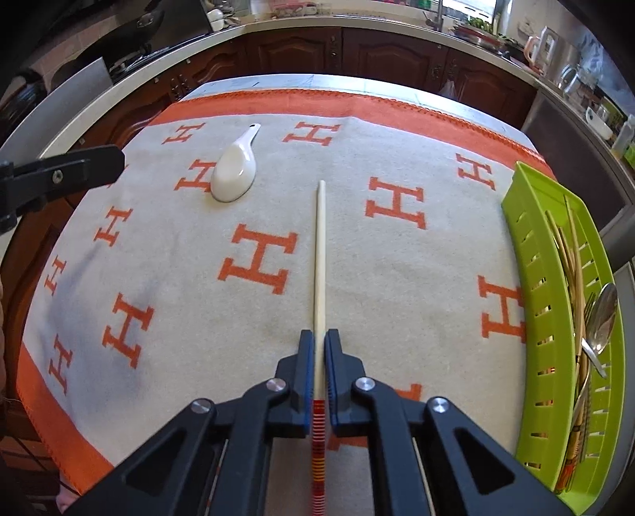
<question>Is point (326, 297) at a shallower depth than point (431, 186)?
[a] Yes
[b] No</question>
<answer>[a] Yes</answer>
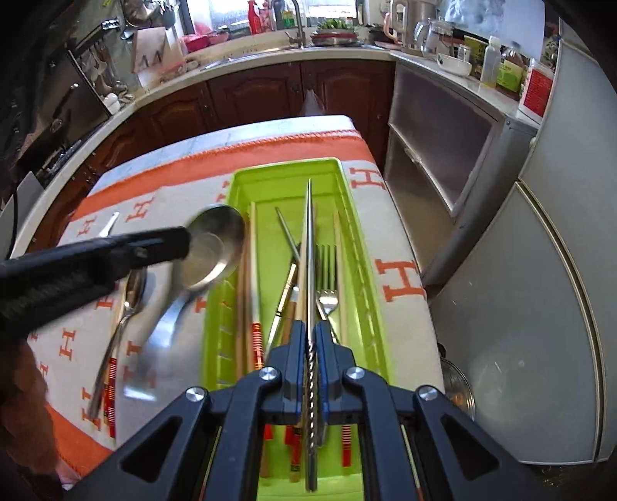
<question>Is point (240, 394) at a shallower depth than point (124, 222)?
[a] No
[b] Yes</question>
<answer>[b] Yes</answer>
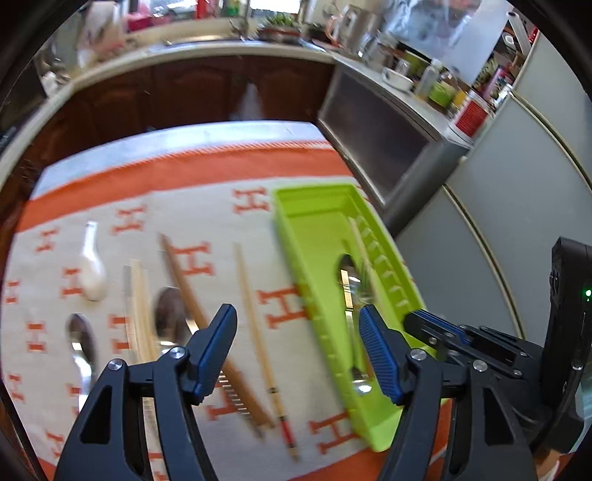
<question>Is point (446, 143) at a shallower depth than point (308, 372)?
[a] Yes
[b] No</question>
<answer>[b] No</answer>
